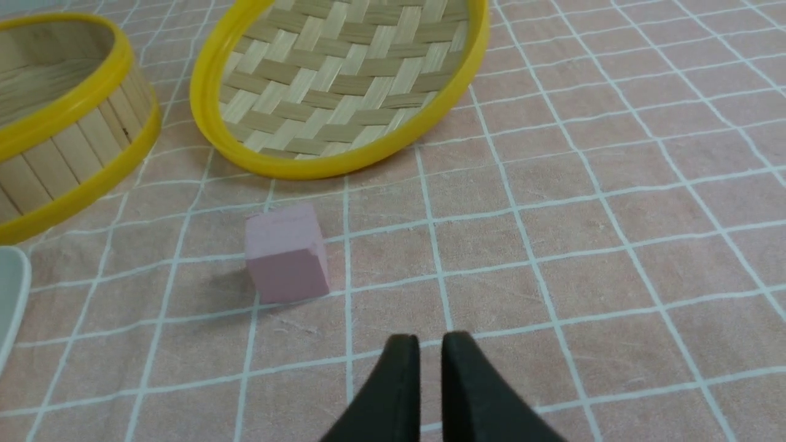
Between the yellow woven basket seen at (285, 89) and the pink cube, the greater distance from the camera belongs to the yellow woven basket.
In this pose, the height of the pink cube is 34 mm.
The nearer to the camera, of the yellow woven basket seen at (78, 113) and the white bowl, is the white bowl.
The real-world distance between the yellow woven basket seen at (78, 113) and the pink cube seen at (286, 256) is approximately 191 mm.
